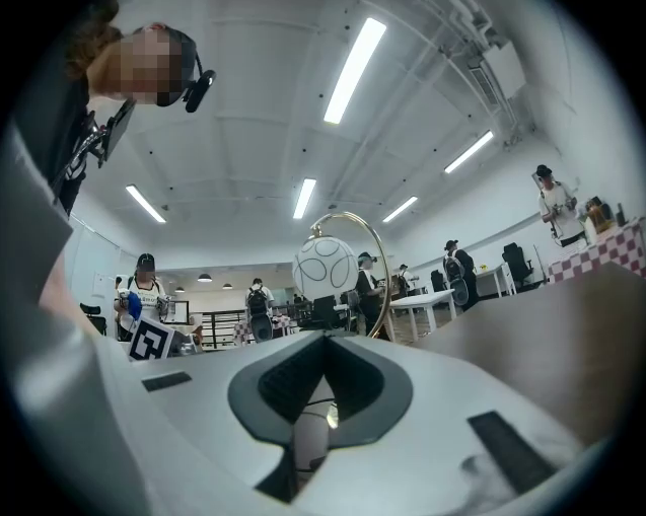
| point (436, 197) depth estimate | 367.7 centimetres |
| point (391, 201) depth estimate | 408.9 centimetres |
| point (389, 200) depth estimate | 405.5 centimetres |
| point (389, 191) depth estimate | 368.9 centimetres |
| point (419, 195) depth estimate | 382.0 centimetres |
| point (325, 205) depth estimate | 410.4 centimetres |
